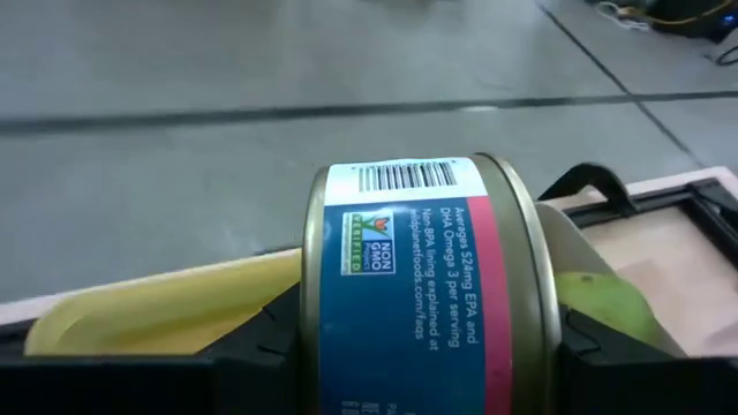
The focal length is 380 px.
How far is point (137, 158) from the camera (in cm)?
138.6
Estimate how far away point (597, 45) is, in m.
2.916
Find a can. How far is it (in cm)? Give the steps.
Position in the image: (431, 327)
Edge pixels: (301, 284), (552, 284)
Apparent span = 552 - 301 = 251 px
Actual span: about 4.6 cm
Distance = focal length * actual span / apparent span = 380 * 4.6 / 251 = 7.0 cm
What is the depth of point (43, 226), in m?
1.161
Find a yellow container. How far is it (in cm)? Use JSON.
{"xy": [165, 315], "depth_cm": 24.1}
